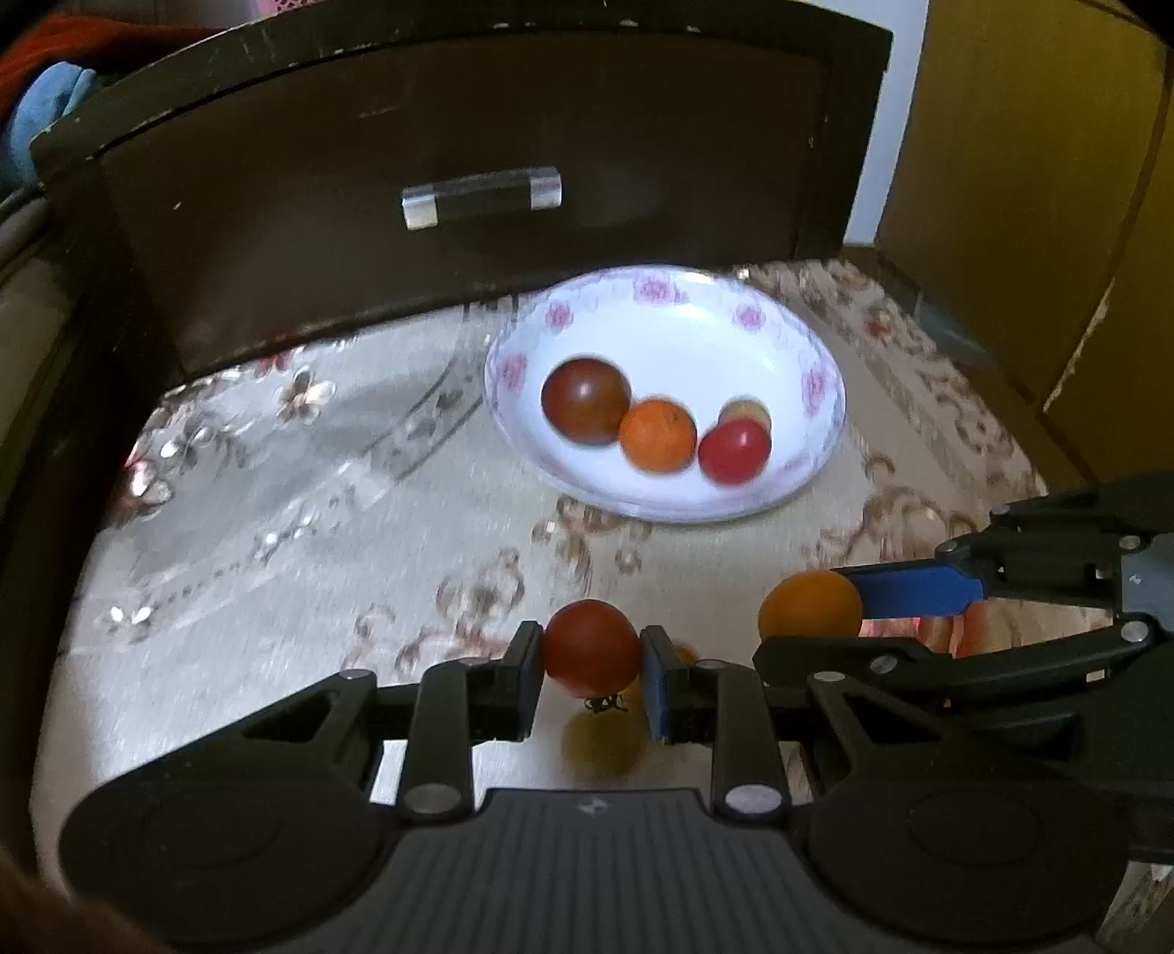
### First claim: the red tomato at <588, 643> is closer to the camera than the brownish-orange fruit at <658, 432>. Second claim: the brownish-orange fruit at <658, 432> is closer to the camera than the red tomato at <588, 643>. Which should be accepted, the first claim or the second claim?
The first claim

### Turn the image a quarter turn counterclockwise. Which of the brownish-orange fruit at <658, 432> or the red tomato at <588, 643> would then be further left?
The brownish-orange fruit

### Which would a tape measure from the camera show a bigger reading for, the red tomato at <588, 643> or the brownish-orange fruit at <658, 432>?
The brownish-orange fruit

